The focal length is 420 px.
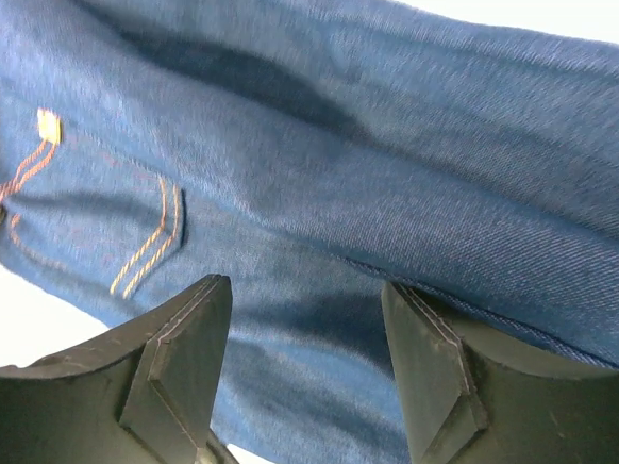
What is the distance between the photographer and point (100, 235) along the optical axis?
21.9cm

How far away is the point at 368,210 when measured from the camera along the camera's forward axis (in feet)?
0.385

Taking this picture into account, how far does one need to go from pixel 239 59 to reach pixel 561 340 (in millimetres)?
145

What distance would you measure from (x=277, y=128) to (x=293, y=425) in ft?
0.389

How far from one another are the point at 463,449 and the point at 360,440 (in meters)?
0.086

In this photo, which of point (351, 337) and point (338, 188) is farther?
point (351, 337)

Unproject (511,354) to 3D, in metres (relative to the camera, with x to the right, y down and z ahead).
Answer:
(0.037, 0.023, 0.077)

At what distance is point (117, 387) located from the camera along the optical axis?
0.220 feet

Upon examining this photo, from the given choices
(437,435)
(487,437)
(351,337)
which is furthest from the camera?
(351,337)

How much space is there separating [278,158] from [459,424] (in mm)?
88

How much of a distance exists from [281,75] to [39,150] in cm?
17.2

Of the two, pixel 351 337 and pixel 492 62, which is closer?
pixel 492 62

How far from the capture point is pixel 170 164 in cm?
14.2

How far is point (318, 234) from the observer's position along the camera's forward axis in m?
0.122

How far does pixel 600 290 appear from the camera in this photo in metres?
0.095

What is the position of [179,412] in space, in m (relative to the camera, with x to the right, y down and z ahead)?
(-0.030, 0.042, 0.098)

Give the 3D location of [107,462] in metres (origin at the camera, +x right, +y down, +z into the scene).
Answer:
(-0.033, 0.037, 0.067)

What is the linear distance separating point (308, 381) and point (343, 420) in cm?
1.9

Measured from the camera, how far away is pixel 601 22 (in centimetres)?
9.5

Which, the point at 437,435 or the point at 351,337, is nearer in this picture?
the point at 437,435

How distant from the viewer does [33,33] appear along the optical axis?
16.1 centimetres

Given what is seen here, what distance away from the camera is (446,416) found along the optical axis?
0.090 m

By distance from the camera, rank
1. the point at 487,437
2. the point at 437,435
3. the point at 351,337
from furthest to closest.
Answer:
the point at 351,337, the point at 437,435, the point at 487,437
